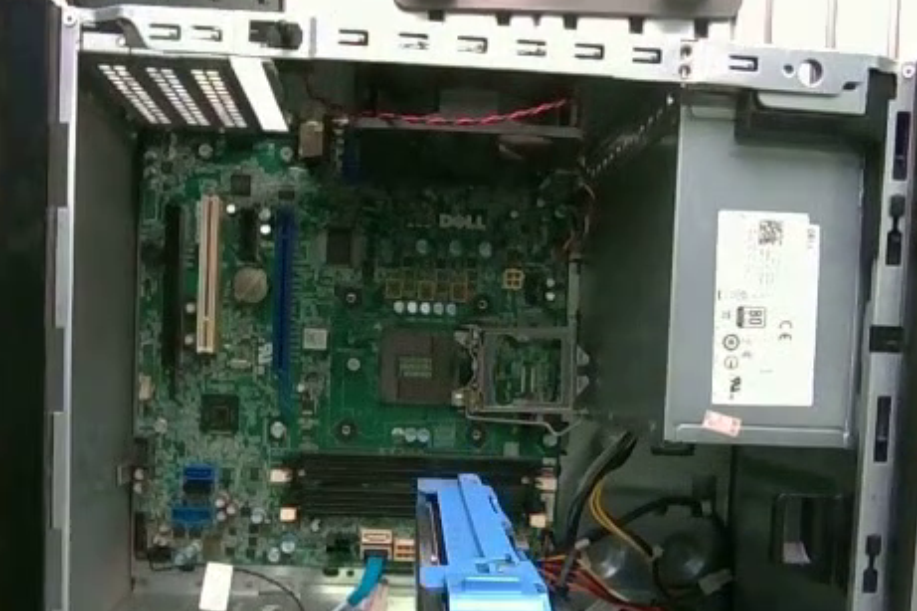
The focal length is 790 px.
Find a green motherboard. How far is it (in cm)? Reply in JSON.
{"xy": [353, 337], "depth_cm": 44.7}
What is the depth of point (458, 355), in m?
0.450
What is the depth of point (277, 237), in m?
0.437
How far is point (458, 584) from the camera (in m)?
0.157
